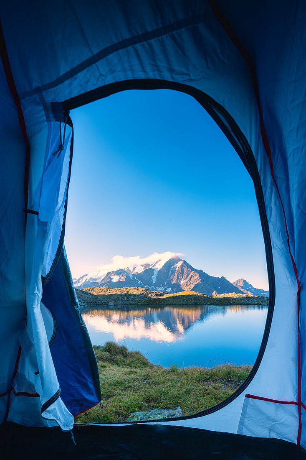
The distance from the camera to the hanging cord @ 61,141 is 89.2 centimeters.
